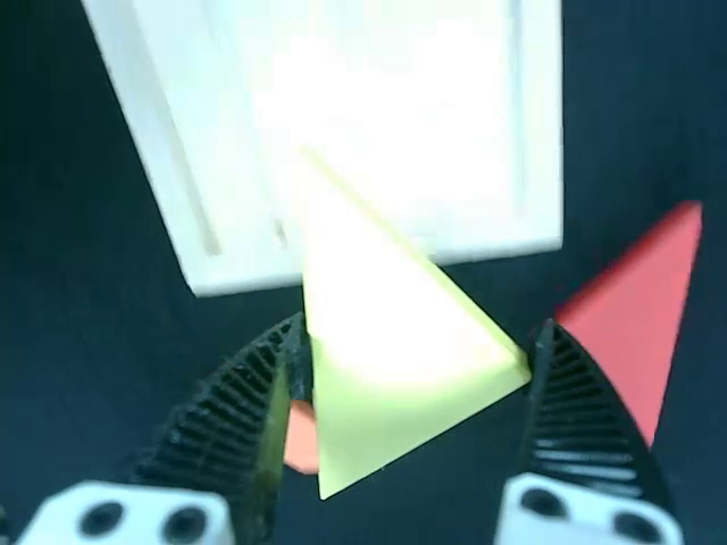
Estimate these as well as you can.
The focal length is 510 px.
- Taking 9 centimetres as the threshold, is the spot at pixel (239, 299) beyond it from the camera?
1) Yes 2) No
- 1
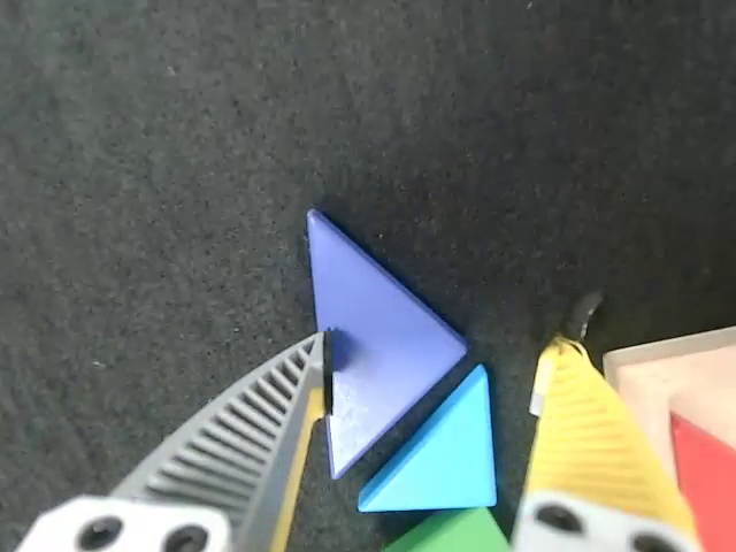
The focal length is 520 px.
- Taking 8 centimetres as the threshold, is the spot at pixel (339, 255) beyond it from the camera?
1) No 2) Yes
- 2
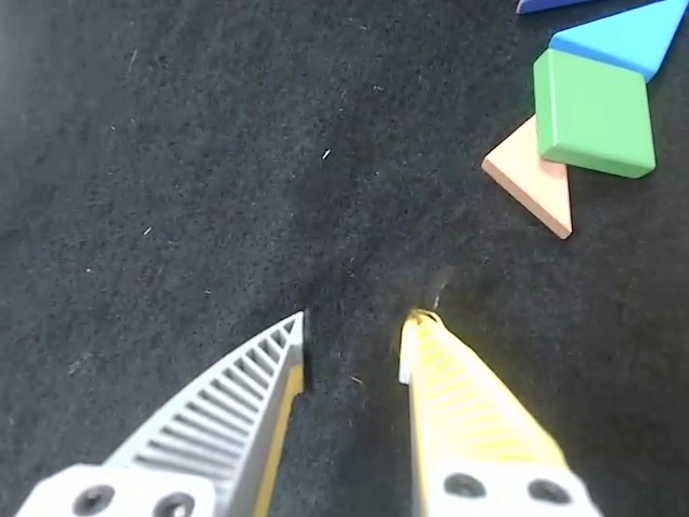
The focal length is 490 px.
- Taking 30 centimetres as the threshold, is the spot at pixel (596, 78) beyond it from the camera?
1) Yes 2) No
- 2
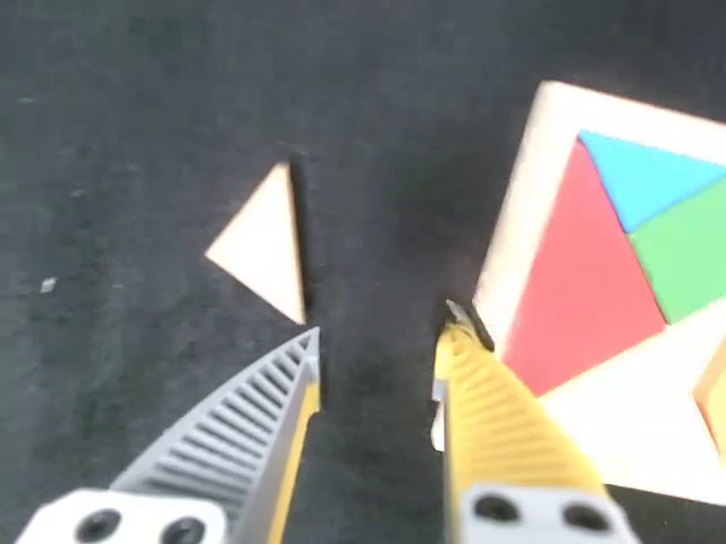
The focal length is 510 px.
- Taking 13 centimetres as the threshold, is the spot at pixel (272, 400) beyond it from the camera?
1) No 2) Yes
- 1
